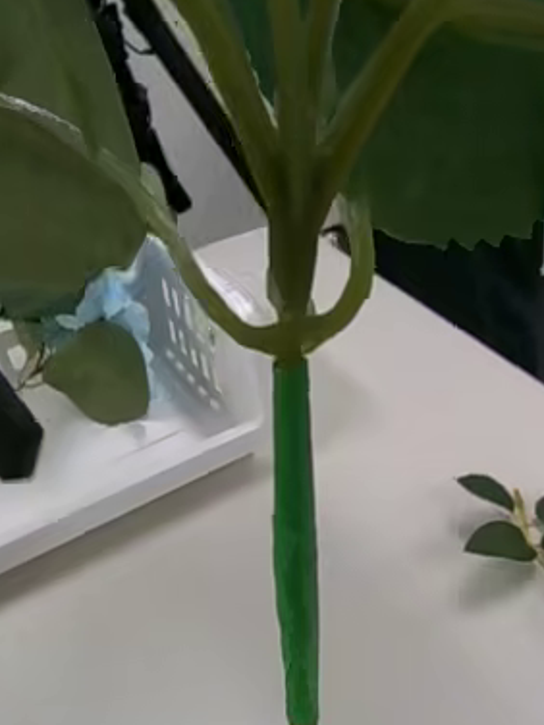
Prompt: Does the gap between the lens and point [29, 648] exceed 0.8 m? Yes or no?
Response: No.

Prompt: Need depth of point [105, 695] from the camera.
Response: 0.45 m.

Prompt: What's the range from the camera to point [348, 413]?
Response: 0.63 m.

Prompt: Identify whichever of point [78, 425] and point [141, 567] lies farther from the camera.
Response: Point [78, 425].

